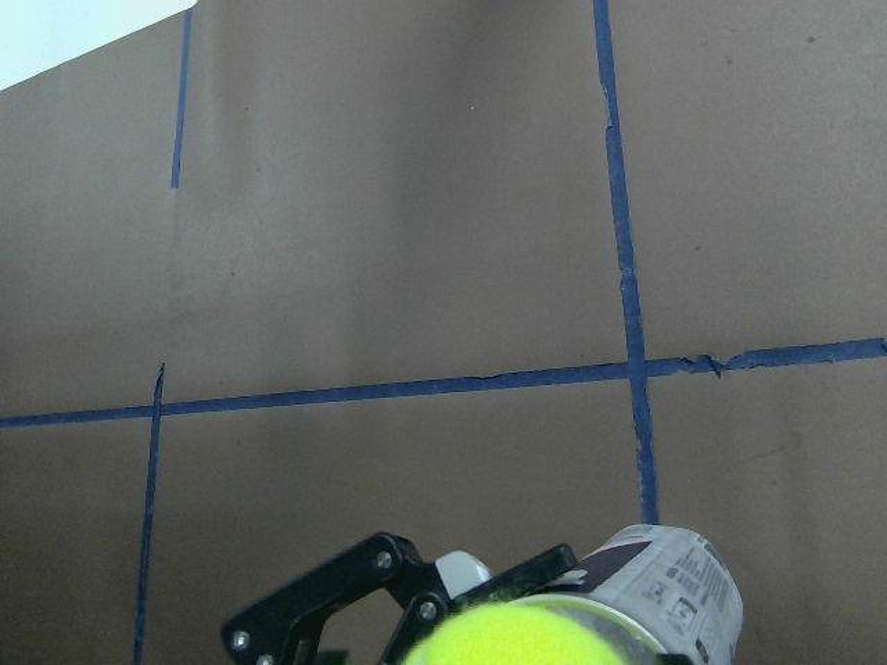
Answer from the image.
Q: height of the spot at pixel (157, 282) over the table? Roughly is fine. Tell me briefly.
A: Its height is 0 cm.
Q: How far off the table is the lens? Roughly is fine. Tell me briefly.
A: It's 39 cm up.
